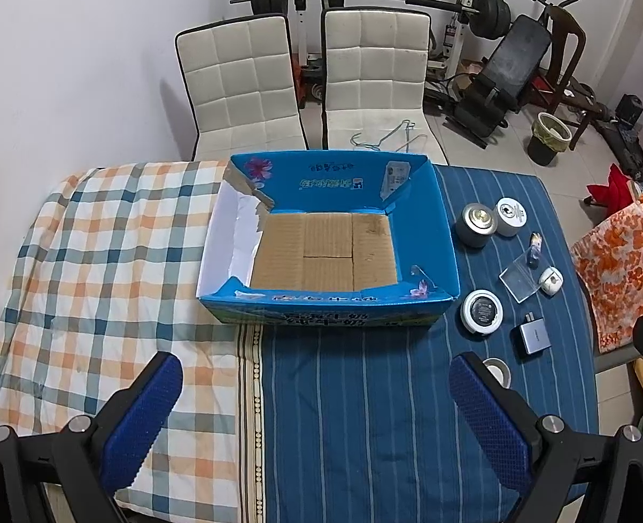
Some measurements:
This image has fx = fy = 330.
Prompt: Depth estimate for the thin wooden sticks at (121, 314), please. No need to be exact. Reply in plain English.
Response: I can't tell, because I don't see any thin wooden sticks.

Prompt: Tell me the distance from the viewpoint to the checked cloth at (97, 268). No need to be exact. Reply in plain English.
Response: Looking through the camera, the checked cloth at (97, 268) is about 21 inches away.

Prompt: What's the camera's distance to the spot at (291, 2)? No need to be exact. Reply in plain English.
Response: The image puts the spot at (291, 2) at a depth of 59 inches.

